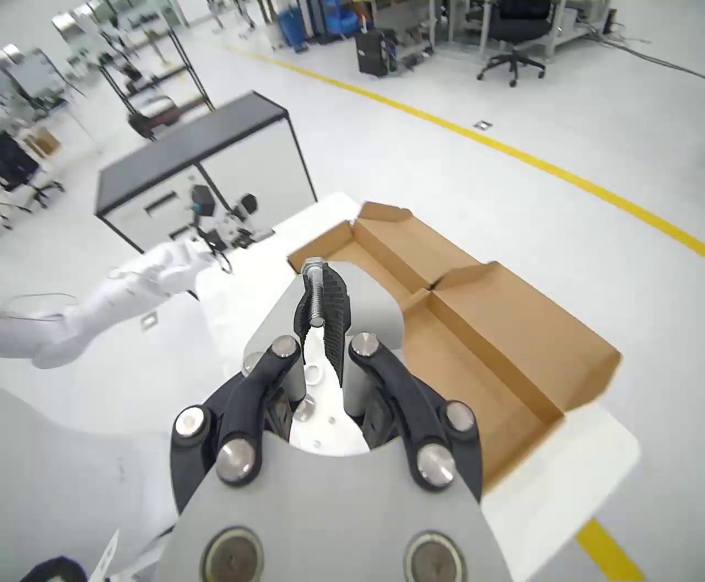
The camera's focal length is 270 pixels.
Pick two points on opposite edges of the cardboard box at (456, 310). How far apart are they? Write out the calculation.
True size ≈ 65.9 cm
Endpoints: (365, 205), (555, 424)
Size in pixels = √((555 − 365)² + (424 − 205)²) = 290 px
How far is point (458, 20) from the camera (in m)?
3.135
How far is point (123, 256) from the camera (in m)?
2.208
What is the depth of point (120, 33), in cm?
311.7
